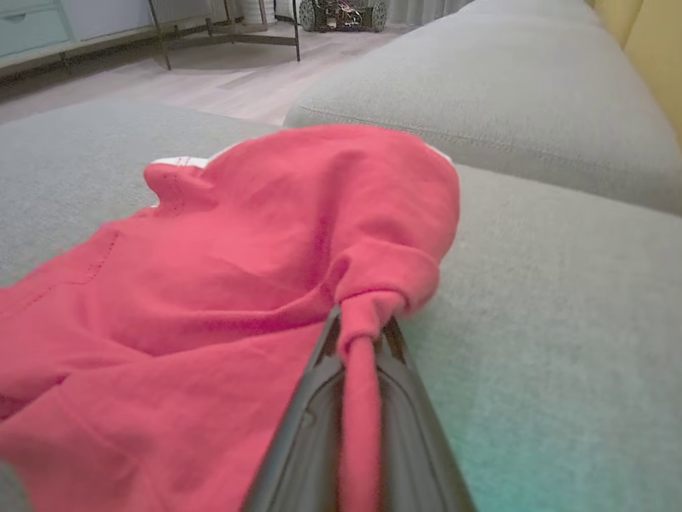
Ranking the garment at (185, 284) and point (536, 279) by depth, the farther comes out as point (536, 279).
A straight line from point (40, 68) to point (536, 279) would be 268.6 centimetres long.
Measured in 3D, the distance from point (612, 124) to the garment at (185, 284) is 51.4 centimetres.
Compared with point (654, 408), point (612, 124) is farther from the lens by 30.5 centimetres.
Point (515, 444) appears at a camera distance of 10.6 centimetres.
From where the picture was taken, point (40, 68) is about 196.1 centimetres away.
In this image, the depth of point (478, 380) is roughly 12.4 centimetres.
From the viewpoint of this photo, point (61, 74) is 196.4 centimetres away.
